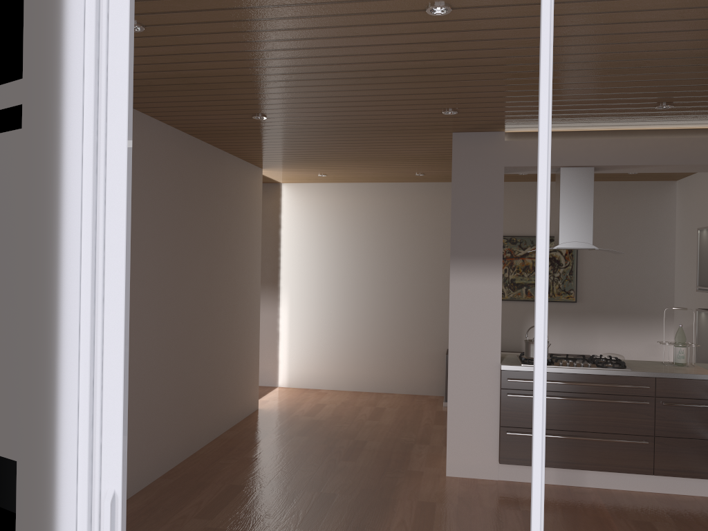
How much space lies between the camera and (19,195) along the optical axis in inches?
63.3

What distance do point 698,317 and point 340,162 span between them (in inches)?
147

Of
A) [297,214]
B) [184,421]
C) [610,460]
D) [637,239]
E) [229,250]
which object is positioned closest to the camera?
[610,460]

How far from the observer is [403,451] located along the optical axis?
17.9 ft

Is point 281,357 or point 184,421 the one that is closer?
point 184,421

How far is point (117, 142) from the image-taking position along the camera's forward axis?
1.59 m

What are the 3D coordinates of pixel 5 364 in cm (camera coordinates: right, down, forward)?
(-92, 26, 161)

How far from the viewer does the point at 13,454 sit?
1.61 m

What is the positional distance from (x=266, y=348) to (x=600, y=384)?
471cm

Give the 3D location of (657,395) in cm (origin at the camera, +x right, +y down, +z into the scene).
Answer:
(221, 95, 447)

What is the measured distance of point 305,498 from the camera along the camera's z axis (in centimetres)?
431

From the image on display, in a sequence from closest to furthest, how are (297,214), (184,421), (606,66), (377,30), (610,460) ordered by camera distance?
(377,30), (606,66), (610,460), (184,421), (297,214)

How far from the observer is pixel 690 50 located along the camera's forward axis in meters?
2.91

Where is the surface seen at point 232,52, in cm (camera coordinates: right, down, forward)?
(-60, -106, 304)

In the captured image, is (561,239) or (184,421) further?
(184,421)

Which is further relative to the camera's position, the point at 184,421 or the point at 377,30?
the point at 184,421

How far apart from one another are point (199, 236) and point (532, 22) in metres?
3.51

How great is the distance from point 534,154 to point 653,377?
1.86m

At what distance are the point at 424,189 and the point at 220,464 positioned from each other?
4277mm

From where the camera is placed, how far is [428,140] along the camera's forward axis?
16.9 ft

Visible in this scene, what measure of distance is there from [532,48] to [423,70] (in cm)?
60

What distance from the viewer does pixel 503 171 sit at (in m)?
4.74

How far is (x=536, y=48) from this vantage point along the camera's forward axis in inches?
114
